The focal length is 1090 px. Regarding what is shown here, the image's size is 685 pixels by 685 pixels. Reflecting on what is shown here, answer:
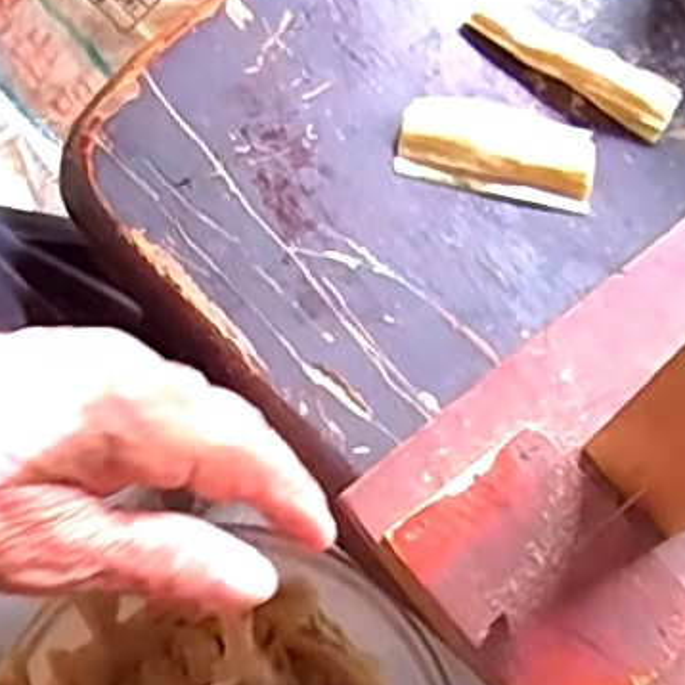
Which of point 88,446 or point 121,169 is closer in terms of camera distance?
point 88,446

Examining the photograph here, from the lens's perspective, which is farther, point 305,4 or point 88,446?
point 305,4

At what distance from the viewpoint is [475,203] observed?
1.374ft

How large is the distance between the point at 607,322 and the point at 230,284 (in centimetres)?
13.4

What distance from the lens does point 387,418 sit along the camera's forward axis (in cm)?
37.9

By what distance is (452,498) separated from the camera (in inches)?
13.53

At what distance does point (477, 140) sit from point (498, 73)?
4.0 centimetres

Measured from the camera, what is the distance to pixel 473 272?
0.407m

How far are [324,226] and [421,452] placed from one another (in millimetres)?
99

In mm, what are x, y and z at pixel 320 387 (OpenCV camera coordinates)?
(-8, 16, 381)

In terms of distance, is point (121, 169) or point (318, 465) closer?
point (318, 465)

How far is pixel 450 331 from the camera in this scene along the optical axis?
39.4 cm

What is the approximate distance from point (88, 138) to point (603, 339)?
0.206 meters

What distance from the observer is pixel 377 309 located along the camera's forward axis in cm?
39.6

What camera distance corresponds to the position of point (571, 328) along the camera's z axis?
0.385 m

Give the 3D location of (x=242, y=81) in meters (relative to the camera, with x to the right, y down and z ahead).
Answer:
(-0.040, -0.104, 0.432)

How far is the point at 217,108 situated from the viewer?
42.4cm

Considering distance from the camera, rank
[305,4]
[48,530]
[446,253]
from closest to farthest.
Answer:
[48,530]
[446,253]
[305,4]

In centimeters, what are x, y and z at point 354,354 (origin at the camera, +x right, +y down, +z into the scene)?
(0.4, 0.4, 38.8)

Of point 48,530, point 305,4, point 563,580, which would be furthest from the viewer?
point 305,4

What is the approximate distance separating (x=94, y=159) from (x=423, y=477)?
175mm

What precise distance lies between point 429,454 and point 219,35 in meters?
0.196

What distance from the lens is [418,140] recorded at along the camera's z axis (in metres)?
0.423
